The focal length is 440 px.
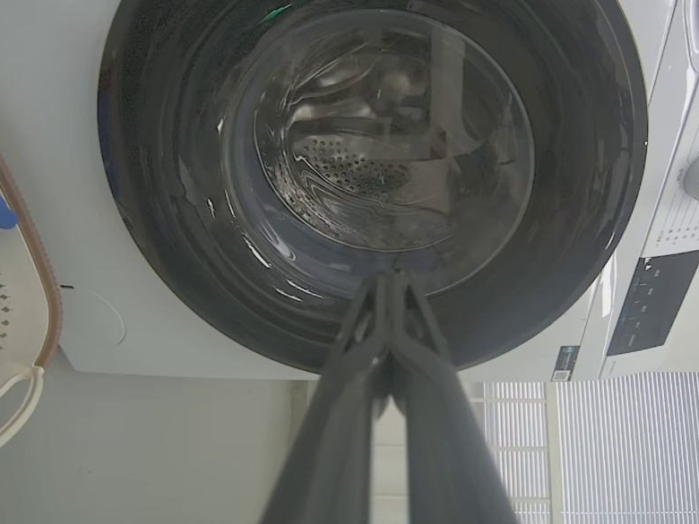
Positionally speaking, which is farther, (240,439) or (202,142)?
(240,439)

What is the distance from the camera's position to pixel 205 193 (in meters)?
0.457

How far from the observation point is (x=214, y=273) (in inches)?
19.27

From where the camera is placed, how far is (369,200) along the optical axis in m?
0.506

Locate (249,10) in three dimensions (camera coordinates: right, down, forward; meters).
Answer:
(-0.081, -0.203, 0.360)

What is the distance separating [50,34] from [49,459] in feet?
1.895

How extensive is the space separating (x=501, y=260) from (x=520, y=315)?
66 mm

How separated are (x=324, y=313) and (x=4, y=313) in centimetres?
32.3

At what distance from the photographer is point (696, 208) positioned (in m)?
0.434

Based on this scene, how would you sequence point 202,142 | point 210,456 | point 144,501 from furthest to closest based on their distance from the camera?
1. point 210,456
2. point 144,501
3. point 202,142

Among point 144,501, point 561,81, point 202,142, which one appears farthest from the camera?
point 144,501

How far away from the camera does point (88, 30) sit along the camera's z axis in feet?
1.319

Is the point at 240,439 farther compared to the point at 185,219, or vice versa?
the point at 240,439

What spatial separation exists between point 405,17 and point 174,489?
40.66 inches

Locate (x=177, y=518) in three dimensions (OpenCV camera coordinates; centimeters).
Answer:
(-37.2, 55.9, 100.6)

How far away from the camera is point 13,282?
0.477 m

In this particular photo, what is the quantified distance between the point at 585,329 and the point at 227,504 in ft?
3.679

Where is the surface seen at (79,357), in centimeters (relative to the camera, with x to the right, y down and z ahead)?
(-37.6, 13.4, 66.1)

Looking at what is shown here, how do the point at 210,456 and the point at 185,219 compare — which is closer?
the point at 185,219

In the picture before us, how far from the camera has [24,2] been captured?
0.396 metres

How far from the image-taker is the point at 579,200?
39.9cm

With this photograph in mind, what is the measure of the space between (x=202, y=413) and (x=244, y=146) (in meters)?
0.854

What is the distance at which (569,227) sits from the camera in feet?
1.359
